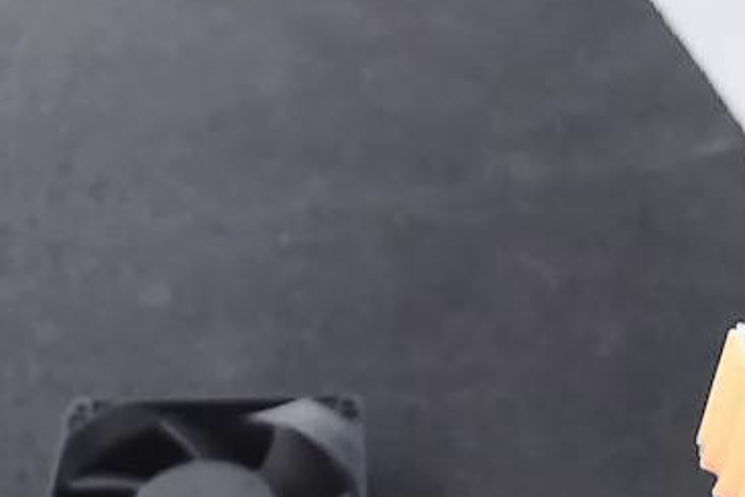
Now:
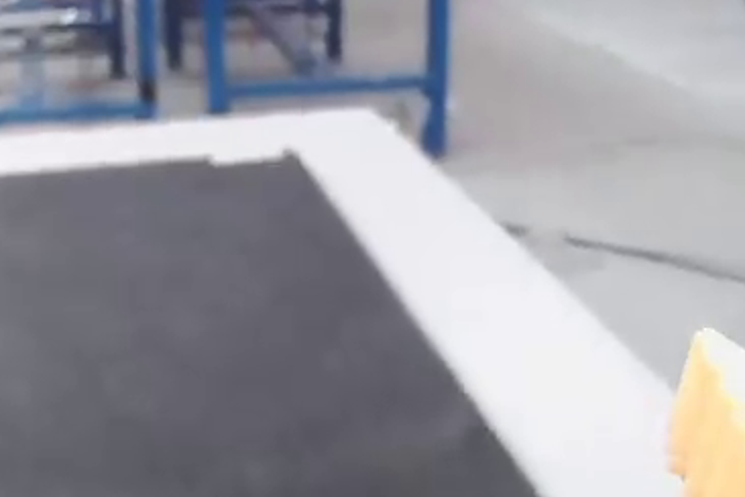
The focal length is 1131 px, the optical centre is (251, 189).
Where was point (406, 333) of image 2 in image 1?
[666, 49]
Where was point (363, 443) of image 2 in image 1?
[626, 152]
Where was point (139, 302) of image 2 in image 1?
[394, 3]
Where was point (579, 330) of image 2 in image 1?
out of view
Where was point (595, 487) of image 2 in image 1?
out of view
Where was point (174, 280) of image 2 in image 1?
out of view
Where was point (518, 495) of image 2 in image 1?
out of view
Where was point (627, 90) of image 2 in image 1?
out of view
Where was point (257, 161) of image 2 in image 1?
out of view
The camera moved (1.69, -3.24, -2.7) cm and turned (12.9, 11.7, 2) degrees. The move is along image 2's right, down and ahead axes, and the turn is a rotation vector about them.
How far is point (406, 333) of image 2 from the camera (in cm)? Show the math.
In image 1: (666, 49)
Lens distortion: too large to triangulate
Depth by eye ≈ 68.2 cm
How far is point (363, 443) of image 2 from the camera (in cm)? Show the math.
In image 1: (626, 152)
Lens distortion: too large to triangulate
Depth by eye ≈ 56.0 cm
